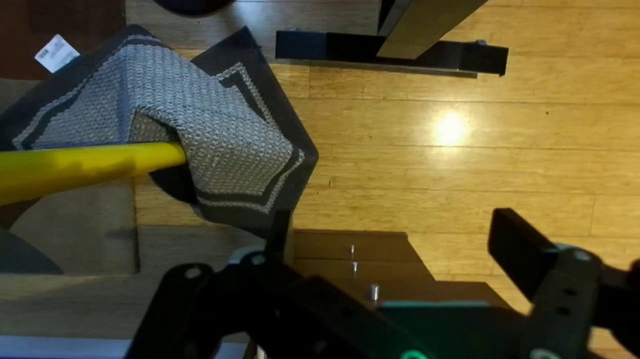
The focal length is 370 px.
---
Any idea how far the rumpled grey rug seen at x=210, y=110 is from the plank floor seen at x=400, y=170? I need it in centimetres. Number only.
59.5

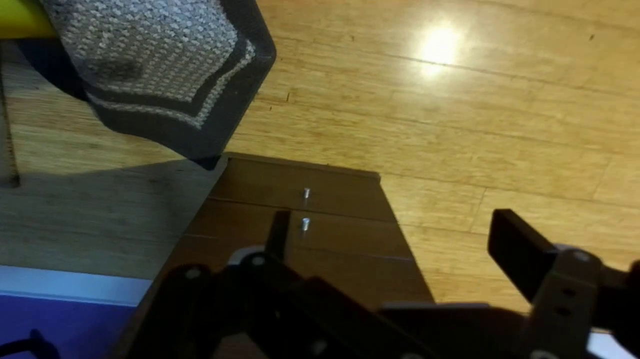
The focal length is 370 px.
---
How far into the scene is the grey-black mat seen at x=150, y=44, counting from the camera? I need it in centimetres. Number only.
68.9

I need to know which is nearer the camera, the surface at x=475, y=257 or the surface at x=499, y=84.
surface at x=499, y=84

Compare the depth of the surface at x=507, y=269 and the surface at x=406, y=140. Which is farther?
surface at x=406, y=140

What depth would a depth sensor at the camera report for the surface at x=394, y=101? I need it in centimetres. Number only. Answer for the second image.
88.3

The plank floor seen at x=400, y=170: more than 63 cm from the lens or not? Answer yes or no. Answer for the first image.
yes

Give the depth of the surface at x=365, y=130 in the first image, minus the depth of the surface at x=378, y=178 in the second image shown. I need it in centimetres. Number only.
22.6

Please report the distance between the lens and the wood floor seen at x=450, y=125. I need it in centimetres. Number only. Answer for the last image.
91.1

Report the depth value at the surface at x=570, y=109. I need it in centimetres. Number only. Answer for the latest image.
91.6

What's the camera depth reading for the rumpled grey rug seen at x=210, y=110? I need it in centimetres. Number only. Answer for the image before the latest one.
98.4

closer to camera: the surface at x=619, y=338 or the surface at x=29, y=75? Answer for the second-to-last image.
surface at x=619, y=338

